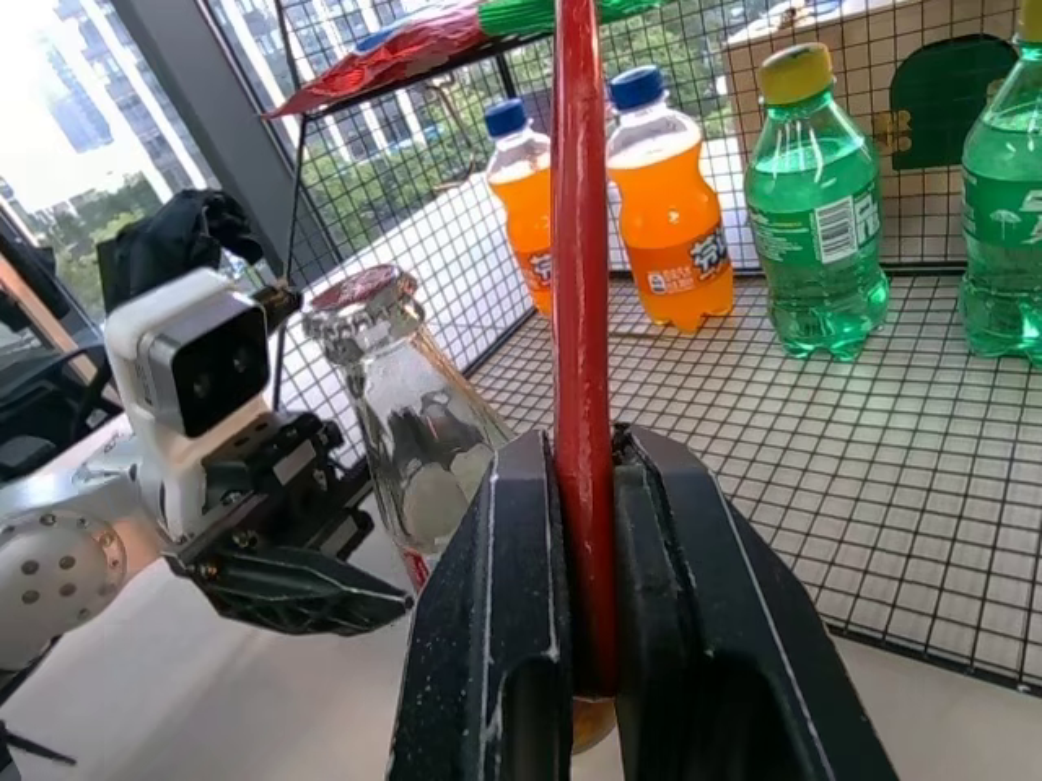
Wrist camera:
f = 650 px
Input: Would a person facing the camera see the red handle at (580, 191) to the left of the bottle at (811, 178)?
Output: no
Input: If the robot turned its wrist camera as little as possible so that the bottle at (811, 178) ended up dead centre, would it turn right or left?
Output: right
